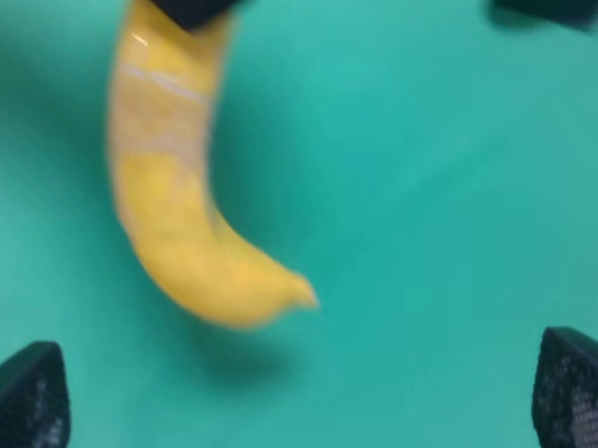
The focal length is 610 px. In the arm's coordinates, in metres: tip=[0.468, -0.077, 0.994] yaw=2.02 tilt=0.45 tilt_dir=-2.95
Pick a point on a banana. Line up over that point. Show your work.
Banana: at (168, 68)
Going straight down, the gripper lands at: (237, 298)
Gap right in the picture ≈ -0.025 m
Gap up in the picture ≈ 0.074 m
Picture right, in the arm's axes = (cos(yaw), sin(yaw)) = (cos(2.02), sin(2.02)) = (-0.434, 0.901)
Picture up, in the arm's axes = (-sin(yaw), cos(yaw)) = (-0.901, -0.434)
Move = gap right × picture right + gap up × picture up = -0.025 × (-0.434, 0.901) + 0.074 × (-0.901, -0.434) = (-0.056, -0.055) m
New position = tip + move = (0.468, -0.077) + (-0.056, -0.055) = (0.412, -0.132) m
Length of the move = √((-0.056)² + (-0.055)²) = 0.078 m
Lined up before moving (within 0.02 m)? 0.078 ≥ 0.02, so no
